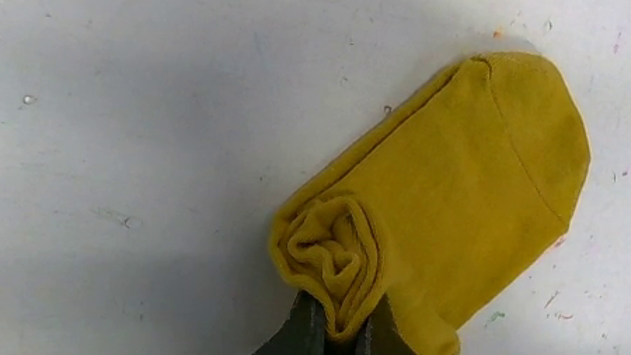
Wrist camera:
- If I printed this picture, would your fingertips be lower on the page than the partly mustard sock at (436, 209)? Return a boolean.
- True
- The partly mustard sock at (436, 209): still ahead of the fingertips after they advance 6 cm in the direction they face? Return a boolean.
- False
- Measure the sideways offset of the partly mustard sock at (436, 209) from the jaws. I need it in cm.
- 2.5 cm to the right
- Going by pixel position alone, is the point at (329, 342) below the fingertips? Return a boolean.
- True
